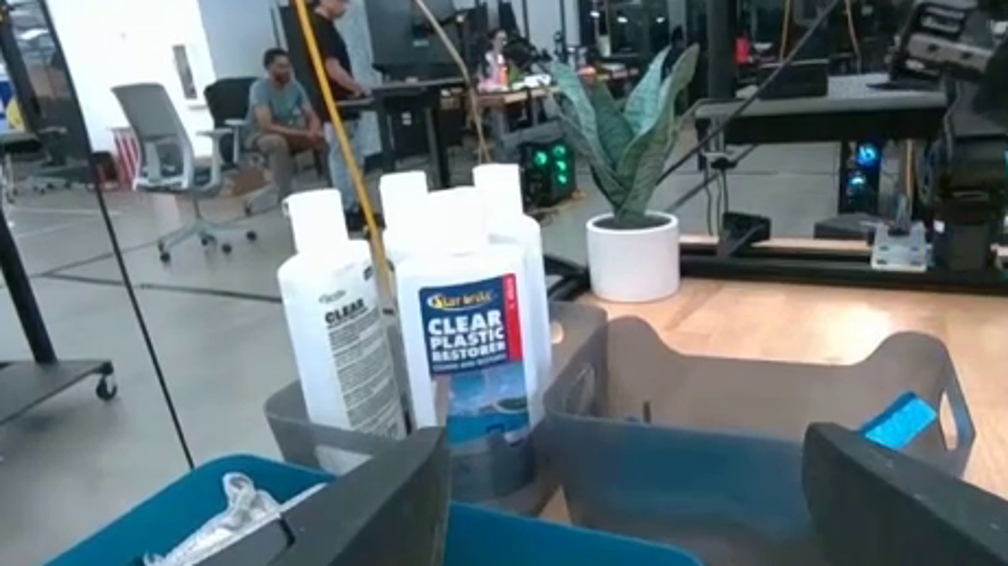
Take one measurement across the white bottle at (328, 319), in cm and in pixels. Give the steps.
Real size: about 4.8 cm
Edge pixels: (290, 328), (380, 309)
Size in the image = sqrt((380 - 290)^2 + (328 - 309)^2) = 92 px
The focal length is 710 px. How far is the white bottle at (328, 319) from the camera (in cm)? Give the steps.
Distance from the camera = focal length * real size / size in the image = 710 * 4.8 / 92 = 37.0 cm
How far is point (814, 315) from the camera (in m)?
0.645
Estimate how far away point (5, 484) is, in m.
2.127
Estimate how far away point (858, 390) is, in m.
0.409
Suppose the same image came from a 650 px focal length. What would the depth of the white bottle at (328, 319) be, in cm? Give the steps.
Distance from the camera = focal length * real size / size in the image = 650 * 4.8 / 92 = 33.9 cm
